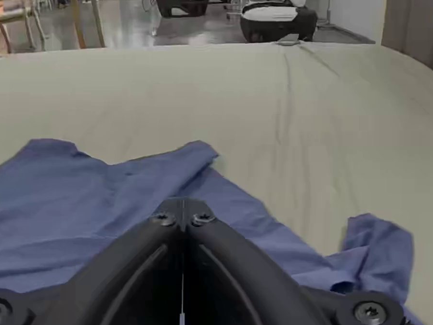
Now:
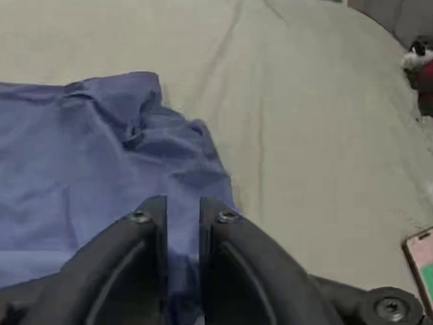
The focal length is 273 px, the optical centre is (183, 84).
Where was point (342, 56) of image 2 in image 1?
[395, 99]
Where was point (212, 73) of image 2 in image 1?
[288, 136]
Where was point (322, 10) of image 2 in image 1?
[364, 56]
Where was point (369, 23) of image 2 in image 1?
[407, 60]
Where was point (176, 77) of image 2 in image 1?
[256, 144]
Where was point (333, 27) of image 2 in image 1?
[378, 71]
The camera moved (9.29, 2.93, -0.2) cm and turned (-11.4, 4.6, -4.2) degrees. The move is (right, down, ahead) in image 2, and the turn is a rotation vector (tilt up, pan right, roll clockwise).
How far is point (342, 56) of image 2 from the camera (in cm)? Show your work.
Match in image 1: (395, 99)
Lens distortion: too large to triangulate
Estimated depth: about 57.2 cm
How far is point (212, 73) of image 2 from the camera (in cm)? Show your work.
Match in image 1: (288, 136)
Lens distortion: too large to triangulate
Estimated depth: about 48.0 cm
